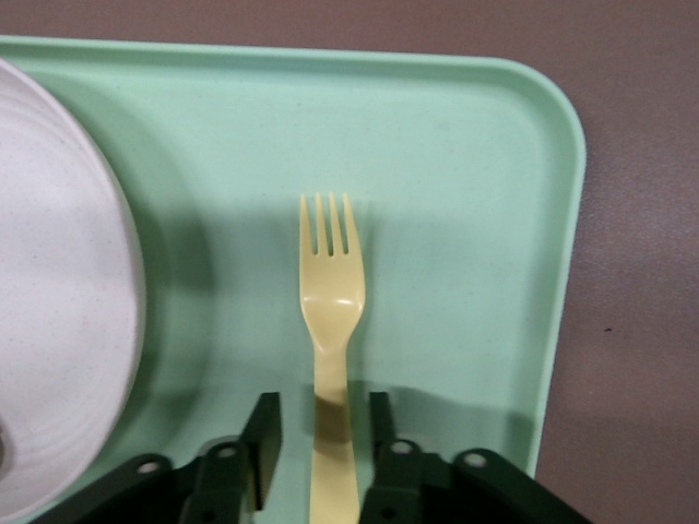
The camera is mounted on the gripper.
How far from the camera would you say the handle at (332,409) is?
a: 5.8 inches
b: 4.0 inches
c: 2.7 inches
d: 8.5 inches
a
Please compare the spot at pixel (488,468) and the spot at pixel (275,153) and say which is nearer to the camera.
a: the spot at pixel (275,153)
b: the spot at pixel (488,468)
b
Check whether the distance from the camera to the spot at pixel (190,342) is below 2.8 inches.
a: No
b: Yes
a
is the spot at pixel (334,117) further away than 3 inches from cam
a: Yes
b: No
a
